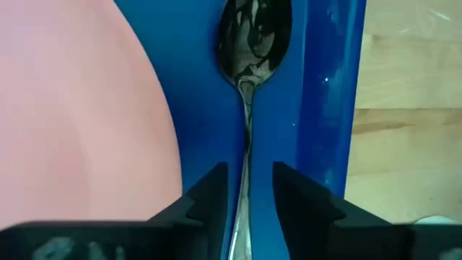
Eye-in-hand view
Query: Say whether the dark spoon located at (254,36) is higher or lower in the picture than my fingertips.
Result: Higher
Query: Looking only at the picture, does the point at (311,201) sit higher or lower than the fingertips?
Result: Lower
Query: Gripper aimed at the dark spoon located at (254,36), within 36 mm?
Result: No
